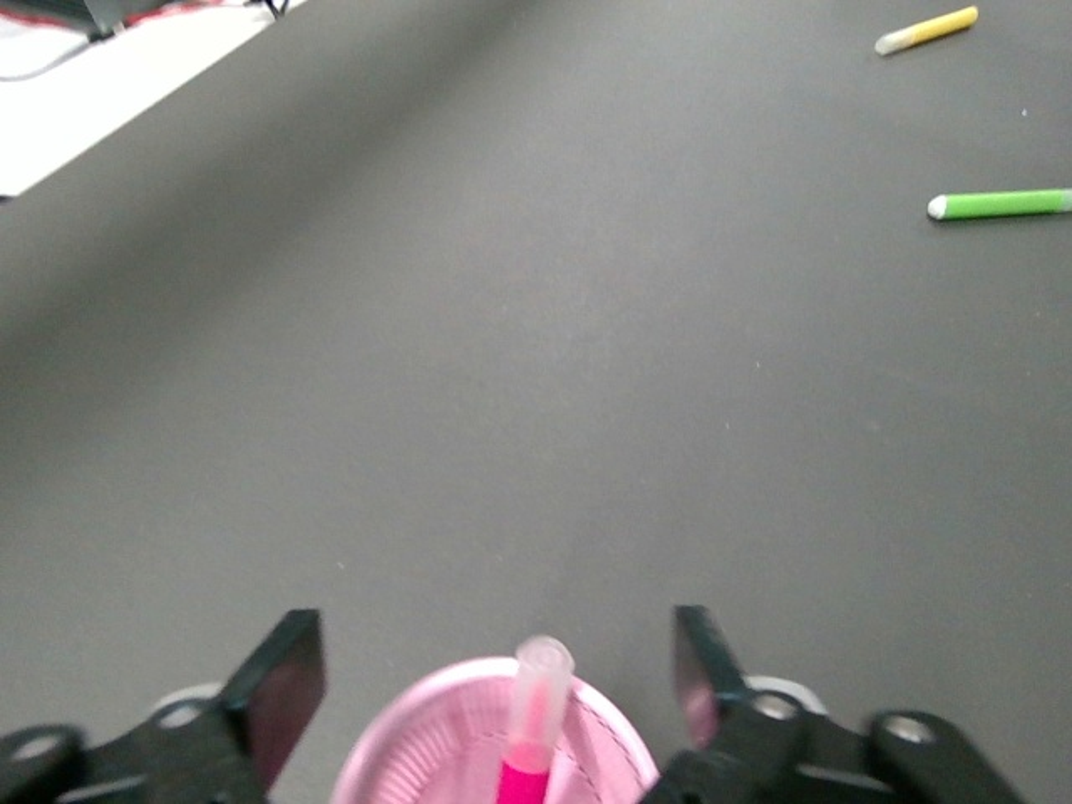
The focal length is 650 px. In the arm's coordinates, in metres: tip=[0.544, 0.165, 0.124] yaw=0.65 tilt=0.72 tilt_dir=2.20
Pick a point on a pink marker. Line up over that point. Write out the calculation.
Pink marker: at (536, 717)
Going straight down, the gripper lands at: (505, 686)
Offset right in the image ≈ 0.010 m
Offset up in the image ≈ -0.008 m
Image right, in the arm's axes = (cos(yaw), sin(yaw)) = (cos(0.65), sin(0.65)) = (0.796, 0.605)
Image up, in the arm's axes = (-sin(yaw), cos(yaw)) = (-0.605, 0.796)
Move = offset right × image right + offset up × image up = 0.010 × (0.796, 0.605) + (-0.008) × (-0.605, 0.796) = (0.013, 0.000) m
Goal = tip + move = (0.544, 0.165) + (0.013, 0.000) = (0.557, 0.165) m
Length of the move = √(0.013² + 0.000²) = 0.013 m
Lined up already (within 0.02 m)? 0.013 < 0.02, so yes
